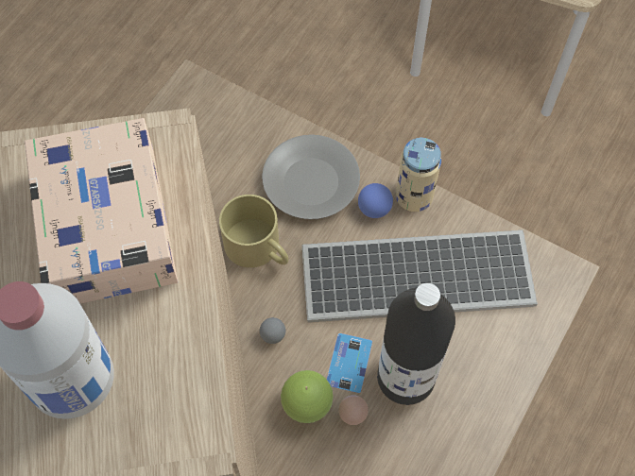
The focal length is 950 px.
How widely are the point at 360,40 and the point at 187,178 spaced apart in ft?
6.374

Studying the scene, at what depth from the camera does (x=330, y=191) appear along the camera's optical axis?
156.5 cm

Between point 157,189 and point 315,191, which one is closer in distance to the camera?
point 157,189

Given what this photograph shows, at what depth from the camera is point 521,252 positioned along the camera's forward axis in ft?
4.919

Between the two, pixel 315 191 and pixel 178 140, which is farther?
pixel 315 191

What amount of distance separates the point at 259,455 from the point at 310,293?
0.853 ft

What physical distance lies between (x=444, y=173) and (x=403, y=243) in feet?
3.428

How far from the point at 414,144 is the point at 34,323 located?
2.947 ft

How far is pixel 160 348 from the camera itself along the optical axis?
784mm

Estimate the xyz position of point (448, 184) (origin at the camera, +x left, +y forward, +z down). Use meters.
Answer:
(-0.346, 2.501, -0.141)

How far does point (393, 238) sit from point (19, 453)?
0.865 m

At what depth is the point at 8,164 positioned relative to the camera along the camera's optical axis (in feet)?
2.835

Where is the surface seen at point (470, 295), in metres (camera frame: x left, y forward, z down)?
(-0.237, 1.469, 0.089)

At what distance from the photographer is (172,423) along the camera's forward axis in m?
0.756

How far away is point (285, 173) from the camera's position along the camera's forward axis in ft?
5.184

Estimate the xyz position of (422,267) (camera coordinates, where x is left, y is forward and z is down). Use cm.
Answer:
(-16.6, 148.7, 4.7)

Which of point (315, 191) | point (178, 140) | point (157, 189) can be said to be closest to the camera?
point (157, 189)

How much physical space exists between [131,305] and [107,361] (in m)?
0.066

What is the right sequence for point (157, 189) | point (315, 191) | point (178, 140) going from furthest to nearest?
point (315, 191), point (178, 140), point (157, 189)

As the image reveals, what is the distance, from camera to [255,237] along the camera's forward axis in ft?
5.006

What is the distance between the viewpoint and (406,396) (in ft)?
4.483

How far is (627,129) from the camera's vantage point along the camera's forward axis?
8.461 ft
